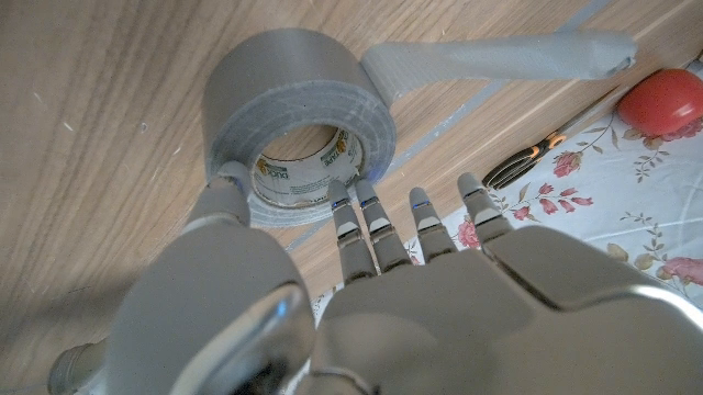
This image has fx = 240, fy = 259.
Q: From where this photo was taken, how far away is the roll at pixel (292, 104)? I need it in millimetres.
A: 125 mm
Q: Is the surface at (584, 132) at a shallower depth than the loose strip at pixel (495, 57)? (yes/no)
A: no
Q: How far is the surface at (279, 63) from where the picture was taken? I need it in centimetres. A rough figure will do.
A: 13 cm
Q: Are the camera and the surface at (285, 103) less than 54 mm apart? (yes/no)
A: no
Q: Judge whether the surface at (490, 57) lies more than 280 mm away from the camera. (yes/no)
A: no
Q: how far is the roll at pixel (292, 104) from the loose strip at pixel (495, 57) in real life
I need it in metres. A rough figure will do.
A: 0.19 m
